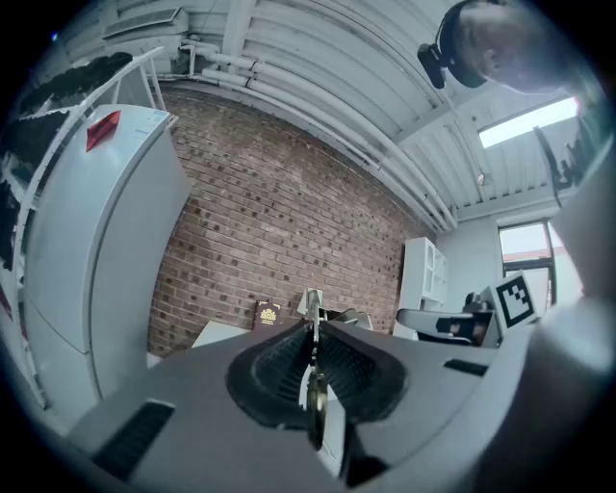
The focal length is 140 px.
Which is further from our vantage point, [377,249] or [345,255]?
[377,249]

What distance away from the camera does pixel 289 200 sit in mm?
1082

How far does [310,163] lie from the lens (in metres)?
1.222

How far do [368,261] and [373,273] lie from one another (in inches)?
5.84

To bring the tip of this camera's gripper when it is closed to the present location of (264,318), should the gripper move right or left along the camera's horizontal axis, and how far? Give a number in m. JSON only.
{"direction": "left", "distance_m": 0.286}

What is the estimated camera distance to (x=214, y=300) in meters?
0.773

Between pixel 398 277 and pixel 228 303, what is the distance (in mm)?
1734

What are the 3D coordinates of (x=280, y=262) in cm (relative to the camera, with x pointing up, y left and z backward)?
(-12.1, 20.3, -99.3)

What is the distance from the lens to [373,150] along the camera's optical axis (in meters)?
1.243

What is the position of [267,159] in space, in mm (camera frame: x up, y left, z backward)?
(693, 343, -1047)

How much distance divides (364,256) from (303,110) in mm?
1466

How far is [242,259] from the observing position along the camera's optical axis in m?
0.886

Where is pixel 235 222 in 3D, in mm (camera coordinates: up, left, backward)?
(147, 493, -895)

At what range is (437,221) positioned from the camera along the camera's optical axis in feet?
6.395

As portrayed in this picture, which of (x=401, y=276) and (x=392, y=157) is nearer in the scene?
(x=392, y=157)

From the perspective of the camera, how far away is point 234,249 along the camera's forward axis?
872 mm

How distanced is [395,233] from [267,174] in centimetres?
153.9

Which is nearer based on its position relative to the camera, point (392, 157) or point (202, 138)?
point (202, 138)

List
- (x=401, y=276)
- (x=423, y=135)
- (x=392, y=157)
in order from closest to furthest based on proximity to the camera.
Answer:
1. (x=423, y=135)
2. (x=392, y=157)
3. (x=401, y=276)

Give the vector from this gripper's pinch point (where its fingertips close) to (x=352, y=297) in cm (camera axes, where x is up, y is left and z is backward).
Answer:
(-40.7, -37.3, -110.5)

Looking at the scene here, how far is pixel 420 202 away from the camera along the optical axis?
1747mm

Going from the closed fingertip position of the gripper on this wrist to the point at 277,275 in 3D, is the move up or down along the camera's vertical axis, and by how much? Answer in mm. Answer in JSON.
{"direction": "down", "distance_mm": 158}

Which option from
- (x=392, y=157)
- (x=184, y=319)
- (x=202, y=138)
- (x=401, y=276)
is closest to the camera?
(x=184, y=319)

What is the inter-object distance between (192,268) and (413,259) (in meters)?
2.010

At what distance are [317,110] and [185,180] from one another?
1185mm

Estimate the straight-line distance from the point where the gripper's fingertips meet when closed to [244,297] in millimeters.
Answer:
906

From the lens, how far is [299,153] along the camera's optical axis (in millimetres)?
1189
